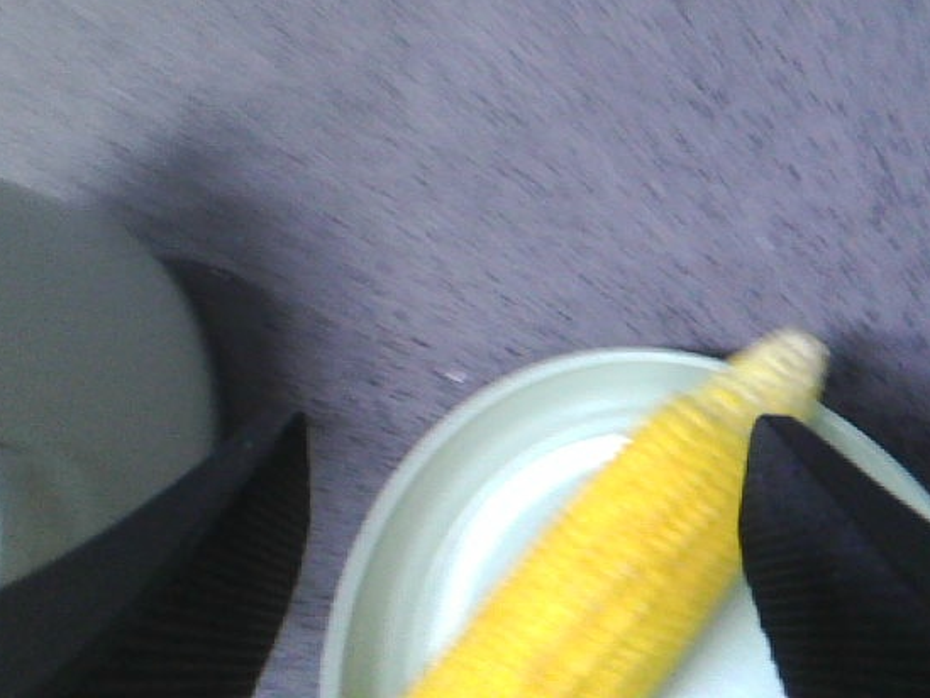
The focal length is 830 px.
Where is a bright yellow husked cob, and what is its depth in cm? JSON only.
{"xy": [602, 609], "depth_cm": 20.4}
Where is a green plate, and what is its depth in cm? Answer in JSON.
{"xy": [488, 476], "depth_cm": 27.5}
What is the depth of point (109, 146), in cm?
43.3
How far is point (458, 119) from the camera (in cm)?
34.4
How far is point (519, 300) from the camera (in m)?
0.304
